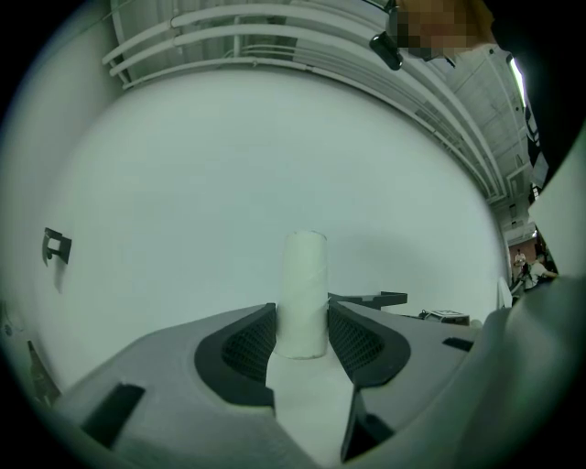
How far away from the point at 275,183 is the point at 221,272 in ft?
0.87

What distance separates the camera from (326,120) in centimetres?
53.5

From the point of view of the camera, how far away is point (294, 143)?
1.426 ft

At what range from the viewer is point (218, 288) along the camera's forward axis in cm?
26.3

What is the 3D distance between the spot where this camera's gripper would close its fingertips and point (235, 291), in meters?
0.22

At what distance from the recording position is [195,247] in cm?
27.6

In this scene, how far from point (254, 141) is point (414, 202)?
0.68m

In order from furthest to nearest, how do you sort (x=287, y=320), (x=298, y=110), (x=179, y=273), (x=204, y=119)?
(x=298, y=110), (x=204, y=119), (x=179, y=273), (x=287, y=320)

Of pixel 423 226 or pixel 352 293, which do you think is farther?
pixel 423 226

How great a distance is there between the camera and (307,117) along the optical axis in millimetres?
510

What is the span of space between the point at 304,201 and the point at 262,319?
32.4 centimetres

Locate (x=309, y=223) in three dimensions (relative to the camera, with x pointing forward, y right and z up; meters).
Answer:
(0.351, 0.034, 0.030)

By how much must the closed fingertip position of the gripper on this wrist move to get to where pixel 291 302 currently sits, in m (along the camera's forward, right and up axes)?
(-0.004, -0.012, -0.002)

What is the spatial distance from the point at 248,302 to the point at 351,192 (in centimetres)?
41.8

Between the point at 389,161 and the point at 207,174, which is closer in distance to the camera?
the point at 207,174

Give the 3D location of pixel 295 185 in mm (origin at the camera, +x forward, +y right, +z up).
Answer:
(378, -4, 140)

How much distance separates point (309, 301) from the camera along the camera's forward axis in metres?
0.10

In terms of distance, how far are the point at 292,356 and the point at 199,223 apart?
33.4 cm

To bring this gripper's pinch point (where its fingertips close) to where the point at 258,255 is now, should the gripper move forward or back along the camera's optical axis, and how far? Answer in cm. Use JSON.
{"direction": "forward", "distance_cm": 19.2}

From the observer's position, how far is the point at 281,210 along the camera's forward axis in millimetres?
347

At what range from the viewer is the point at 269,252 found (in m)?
0.31

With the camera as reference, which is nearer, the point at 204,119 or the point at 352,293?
the point at 352,293

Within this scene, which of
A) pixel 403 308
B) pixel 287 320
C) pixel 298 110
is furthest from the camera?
pixel 298 110

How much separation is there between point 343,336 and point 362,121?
0.97 m

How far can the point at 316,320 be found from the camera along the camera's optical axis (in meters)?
0.10

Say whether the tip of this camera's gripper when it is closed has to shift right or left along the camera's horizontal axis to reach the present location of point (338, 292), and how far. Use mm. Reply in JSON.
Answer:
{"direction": "right", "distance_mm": 92}

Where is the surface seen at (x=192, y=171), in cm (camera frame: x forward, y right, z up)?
(32.8, -30.4, 18.5)
